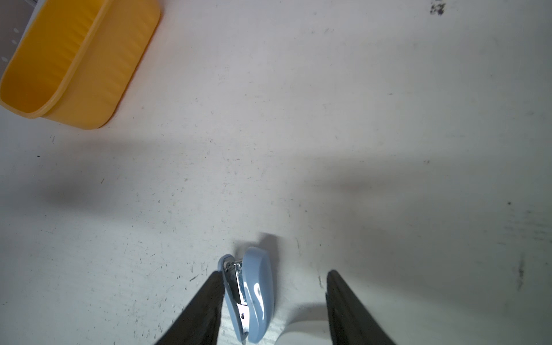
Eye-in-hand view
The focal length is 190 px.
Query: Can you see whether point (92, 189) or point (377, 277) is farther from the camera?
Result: Point (92, 189) lies farther out.
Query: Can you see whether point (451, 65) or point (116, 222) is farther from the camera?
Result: Point (116, 222) lies farther out.
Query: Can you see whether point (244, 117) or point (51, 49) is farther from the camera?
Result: Point (51, 49) lies farther out.
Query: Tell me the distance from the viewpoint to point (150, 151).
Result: Close to 247mm.
